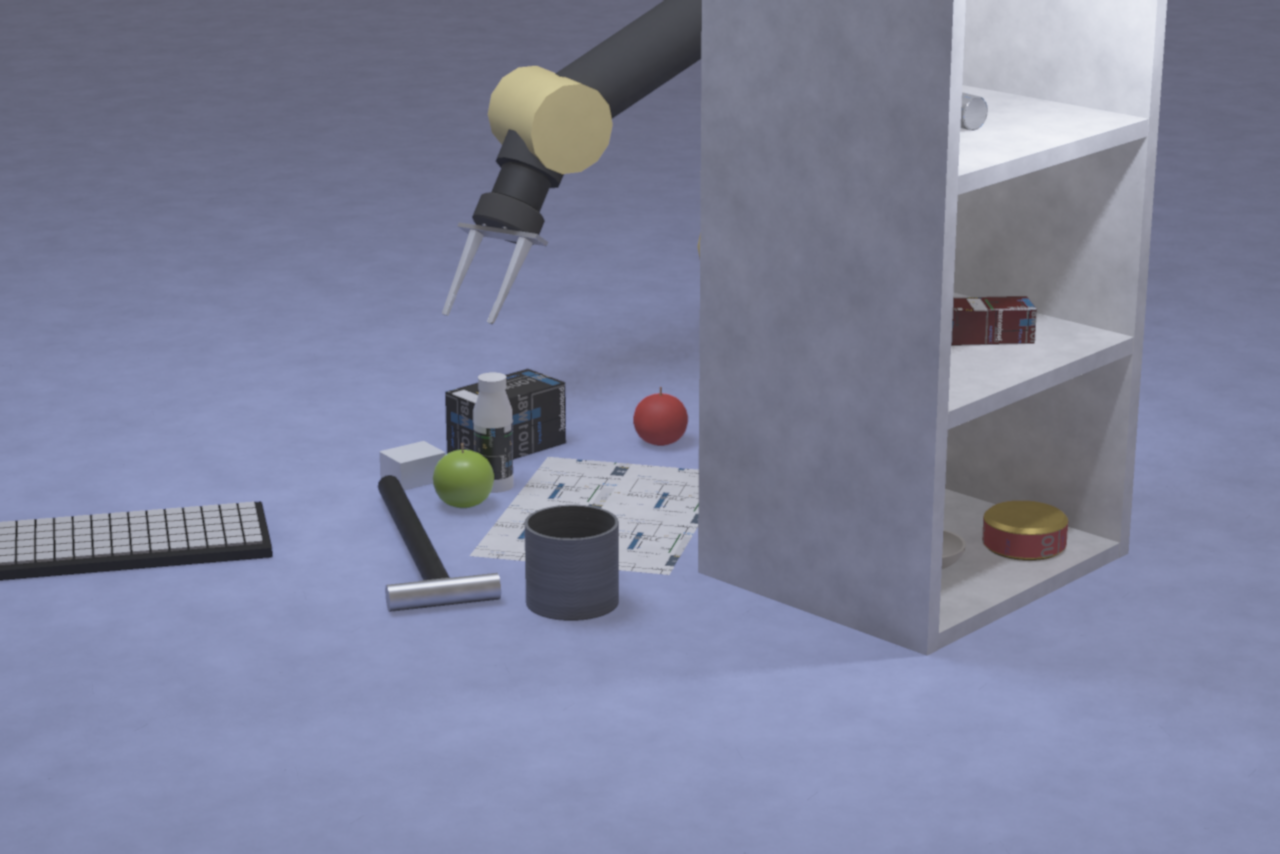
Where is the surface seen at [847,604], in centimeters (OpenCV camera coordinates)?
(19.8, 17.0, 243.9)

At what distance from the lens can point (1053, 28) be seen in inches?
98.37

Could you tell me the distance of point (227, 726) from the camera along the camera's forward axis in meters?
2.249

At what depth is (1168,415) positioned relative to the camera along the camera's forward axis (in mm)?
3012

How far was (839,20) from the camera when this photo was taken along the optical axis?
89.26 inches

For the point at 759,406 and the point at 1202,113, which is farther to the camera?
the point at 1202,113

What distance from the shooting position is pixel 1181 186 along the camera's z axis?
13.195ft

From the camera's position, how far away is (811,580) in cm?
246.4

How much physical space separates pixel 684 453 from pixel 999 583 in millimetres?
510

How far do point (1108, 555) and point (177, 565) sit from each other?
944 millimetres

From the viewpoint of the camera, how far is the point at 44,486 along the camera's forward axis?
279.9 centimetres

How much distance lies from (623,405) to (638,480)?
0.821ft

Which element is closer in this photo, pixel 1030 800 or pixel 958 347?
pixel 1030 800

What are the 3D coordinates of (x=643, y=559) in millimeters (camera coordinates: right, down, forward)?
(4, 135, 2603)

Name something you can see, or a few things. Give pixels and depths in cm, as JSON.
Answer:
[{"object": "can", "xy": [1025, 530], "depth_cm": 254.2}, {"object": "box", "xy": [528, 413], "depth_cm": 287.1}]

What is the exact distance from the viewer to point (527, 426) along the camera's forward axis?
287.5cm

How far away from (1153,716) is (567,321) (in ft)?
4.230

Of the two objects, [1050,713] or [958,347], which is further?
[958,347]
